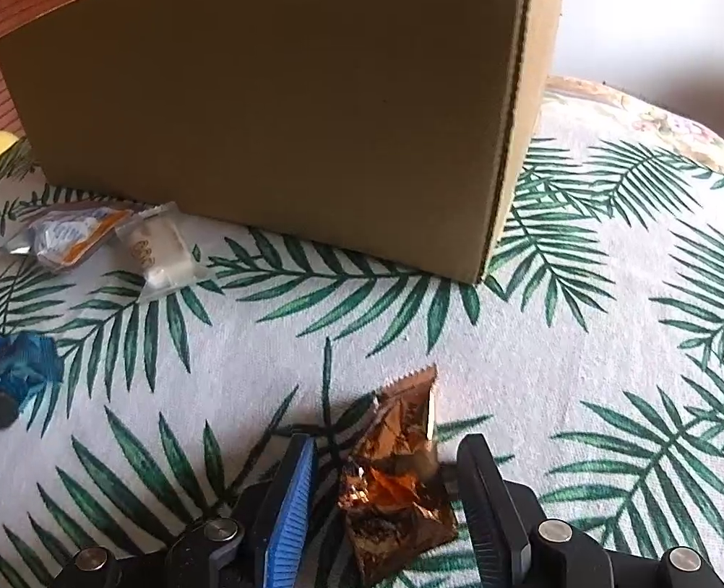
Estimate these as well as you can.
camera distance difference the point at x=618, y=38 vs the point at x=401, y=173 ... 1248 millimeters
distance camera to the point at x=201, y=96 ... 152 millimeters
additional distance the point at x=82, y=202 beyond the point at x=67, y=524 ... 129 millimeters
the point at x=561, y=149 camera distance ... 246 millimeters
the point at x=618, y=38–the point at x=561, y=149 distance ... 1767 millimeters
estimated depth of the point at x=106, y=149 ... 201 millimeters
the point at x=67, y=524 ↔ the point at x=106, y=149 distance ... 182 millimeters
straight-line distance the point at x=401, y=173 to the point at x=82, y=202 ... 210 millimeters
